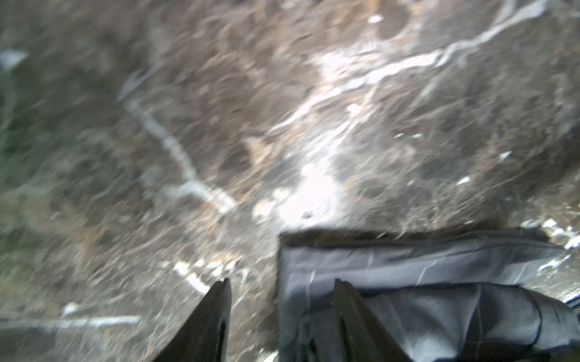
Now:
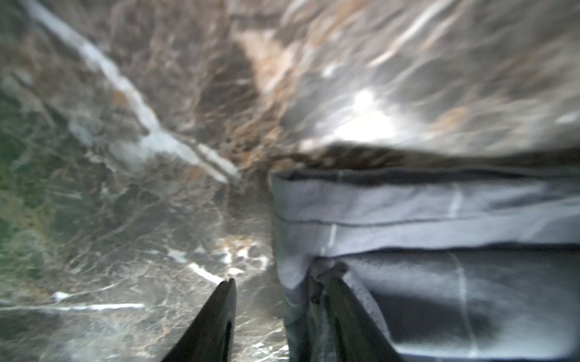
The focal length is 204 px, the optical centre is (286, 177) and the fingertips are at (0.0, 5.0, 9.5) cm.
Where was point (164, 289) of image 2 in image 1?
[162, 301]
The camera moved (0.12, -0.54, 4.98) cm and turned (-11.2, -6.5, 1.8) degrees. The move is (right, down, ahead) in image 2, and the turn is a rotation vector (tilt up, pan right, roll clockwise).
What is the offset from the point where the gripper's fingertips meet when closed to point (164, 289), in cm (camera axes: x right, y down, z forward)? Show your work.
In image 1: (162, 301)
Lens distortion: small
Corrected for the turn = (162, 301) rotated by (11.2, 6.5, -1.8) degrees = (204, 249)
Shift in x = 204 - 164 = 40 px
Pixels from centre = 204 - 286 = -82 px
Depth = (focal length × move right - pixels from centre × move ahead) / shift = (204 × 0.12 - (-82) × 4.98) / 40 = (24.48 - (-408.36)) / 40 = 432.84 / 40 = 10.8 cm
Right of the camera ≈ -6.5 cm
Down from the camera ≈ 5.6 cm
From the fingertips = (right, down, depth) - fingertips = (-6.5, 5.6, 10.8) - (0.0, 5.0, 9.5) = (-6.5, 0.6, 1.3) cm
Between the fingers? no
